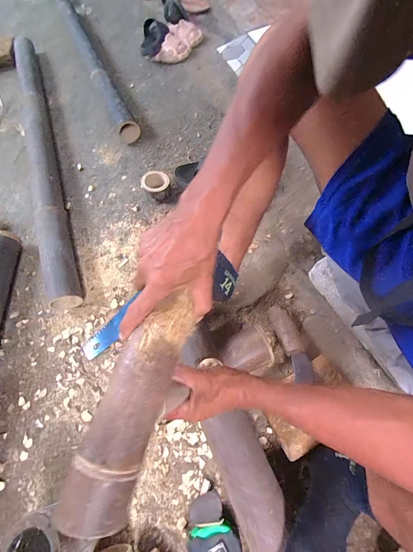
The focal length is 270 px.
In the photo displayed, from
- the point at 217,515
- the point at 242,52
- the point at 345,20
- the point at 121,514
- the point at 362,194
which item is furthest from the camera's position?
the point at 242,52

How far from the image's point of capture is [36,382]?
23.55 inches

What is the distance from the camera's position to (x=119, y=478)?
0.259 meters

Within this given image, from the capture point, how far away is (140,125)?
2.977ft

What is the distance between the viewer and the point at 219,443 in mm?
447

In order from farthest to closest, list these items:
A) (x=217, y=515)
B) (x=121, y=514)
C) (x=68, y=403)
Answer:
1. (x=68, y=403)
2. (x=217, y=515)
3. (x=121, y=514)

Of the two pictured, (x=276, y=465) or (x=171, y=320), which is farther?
(x=276, y=465)

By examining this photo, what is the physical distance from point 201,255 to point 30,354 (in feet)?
1.821

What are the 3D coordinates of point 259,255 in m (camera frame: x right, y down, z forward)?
(0.133, -0.051, 0.677)

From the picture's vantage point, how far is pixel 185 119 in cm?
90.1

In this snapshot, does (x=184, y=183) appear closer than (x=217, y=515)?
No

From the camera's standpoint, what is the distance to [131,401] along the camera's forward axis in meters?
0.278

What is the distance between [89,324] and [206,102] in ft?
2.648

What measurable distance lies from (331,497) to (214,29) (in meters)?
1.514

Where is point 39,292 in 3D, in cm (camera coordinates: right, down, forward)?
(-42.1, 4.1, 68.3)

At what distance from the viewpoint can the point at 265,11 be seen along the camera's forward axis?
103.0 cm

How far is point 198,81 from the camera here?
95.9 centimetres

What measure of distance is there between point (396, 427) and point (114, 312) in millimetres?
567

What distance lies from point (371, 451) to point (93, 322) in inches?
22.78

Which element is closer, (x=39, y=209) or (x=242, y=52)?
(x=39, y=209)

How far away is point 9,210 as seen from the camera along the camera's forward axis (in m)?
0.783

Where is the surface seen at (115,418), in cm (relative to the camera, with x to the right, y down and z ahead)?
(-9.1, 14.2, 27.1)

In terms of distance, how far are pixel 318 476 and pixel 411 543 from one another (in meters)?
0.187
